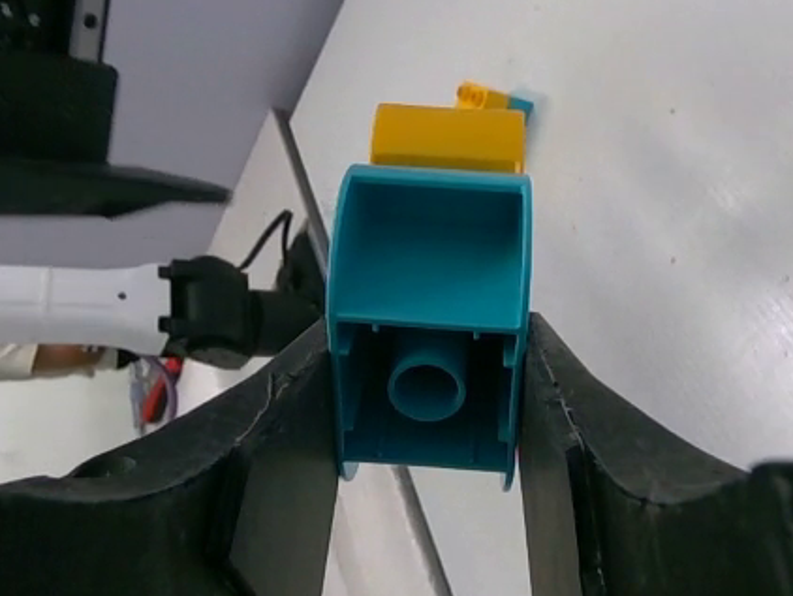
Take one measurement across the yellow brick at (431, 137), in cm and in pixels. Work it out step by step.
True span: about 3.1 cm
Opposite edges: (373, 134), (525, 142)
Span in the image = sqrt((525 - 373)^2 + (142 - 134)^2) = 152 px
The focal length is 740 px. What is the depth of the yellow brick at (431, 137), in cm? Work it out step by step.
Depth = focal length * true span / span in the image = 740 * 3.1 / 152 = 15.1 cm
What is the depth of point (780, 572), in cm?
3.3
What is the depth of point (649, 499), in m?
0.041
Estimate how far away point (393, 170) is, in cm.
13.3
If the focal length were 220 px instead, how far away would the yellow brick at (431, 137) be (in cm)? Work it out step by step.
Depth = focal length * true span / span in the image = 220 * 3.1 / 152 = 4.5 cm
